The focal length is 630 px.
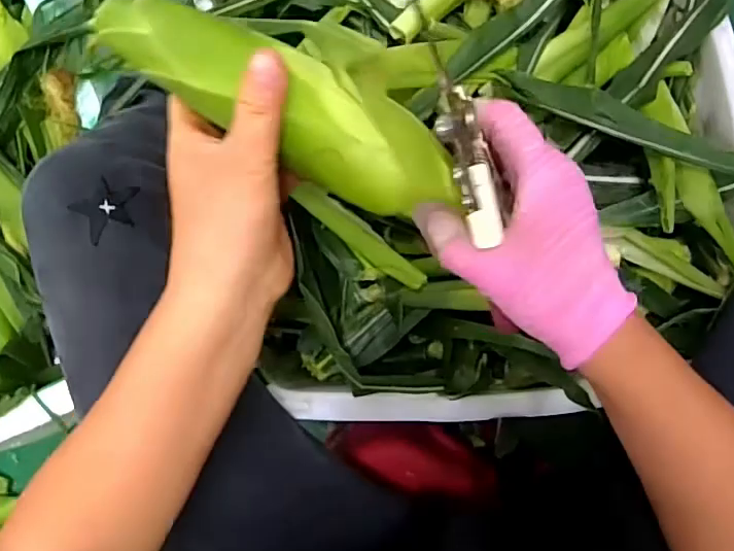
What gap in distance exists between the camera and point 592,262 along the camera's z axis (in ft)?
1.035

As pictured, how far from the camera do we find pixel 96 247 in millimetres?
412

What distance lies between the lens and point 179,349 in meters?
0.301

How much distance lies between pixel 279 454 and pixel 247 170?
0.238 m

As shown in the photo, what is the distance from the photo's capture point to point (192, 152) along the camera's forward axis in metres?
0.306

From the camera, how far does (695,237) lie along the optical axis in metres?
0.515

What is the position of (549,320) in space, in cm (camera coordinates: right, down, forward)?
(9.5, 2.4, 31.6)

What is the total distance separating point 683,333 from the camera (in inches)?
18.41

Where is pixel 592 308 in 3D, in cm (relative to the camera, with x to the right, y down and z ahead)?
(11.9, 1.9, 31.6)

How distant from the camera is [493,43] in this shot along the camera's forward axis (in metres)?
0.461

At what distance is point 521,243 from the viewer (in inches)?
12.12

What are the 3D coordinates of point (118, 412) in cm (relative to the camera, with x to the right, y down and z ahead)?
(-12.7, 7.5, 31.1)

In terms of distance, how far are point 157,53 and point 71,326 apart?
234mm

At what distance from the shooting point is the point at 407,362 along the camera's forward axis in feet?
1.810
